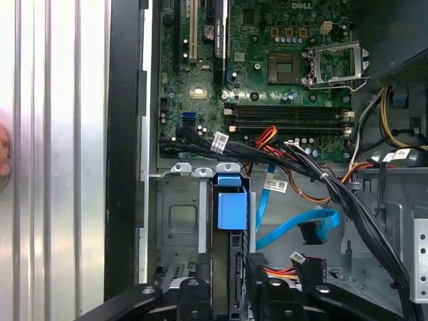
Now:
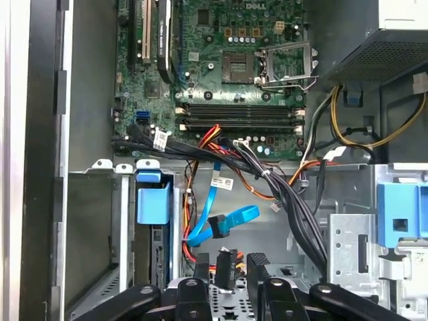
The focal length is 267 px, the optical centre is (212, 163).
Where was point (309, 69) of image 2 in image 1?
[359, 70]
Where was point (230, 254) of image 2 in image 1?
[321, 261]
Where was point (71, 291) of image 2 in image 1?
hidden
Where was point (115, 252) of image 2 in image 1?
[159, 255]
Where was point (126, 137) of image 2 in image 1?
[173, 138]
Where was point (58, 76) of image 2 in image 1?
[139, 77]
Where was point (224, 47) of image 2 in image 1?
[270, 48]
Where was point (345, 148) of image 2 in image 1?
[409, 150]
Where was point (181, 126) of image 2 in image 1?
[231, 127]
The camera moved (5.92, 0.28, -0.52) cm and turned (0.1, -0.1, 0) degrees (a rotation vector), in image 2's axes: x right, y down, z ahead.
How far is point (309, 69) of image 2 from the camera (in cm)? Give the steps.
Same point in image 1: (359, 70)
Lens distortion: small
Without the rotation = (359, 70) rotated by (-0.1, 0.1, 0) degrees = (360, 70)
Parallax in x = 360 - 309 = 51 px
Pixels from centre = 360 - 212 = 148 px
Depth = (focal length * move right - pixels from centre * move ahead) / parallax = (267 * 5.92 - 148 * (-0.52)) / 51 = (1580.64 - (-76.96)) / 51 = 1657.6 / 51 = 32.5 cm
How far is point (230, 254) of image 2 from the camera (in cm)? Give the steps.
Same point in image 1: (321, 261)
Lens distortion: small
Without the rotation = (321, 261) rotated by (-0.1, 0.1, 0) degrees = (322, 262)
Parallax in x = 322 - 230 = 92 px
Pixels from centre = 322 - 212 = 110 px
Depth = (focal length * move right - pixels from centre * move ahead) / parallax = (267 * 5.92 - 110 * (-0.52)) / 92 = (1580.64 - (-57.2)) / 92 = 1637.84 / 92 = 17.8 cm
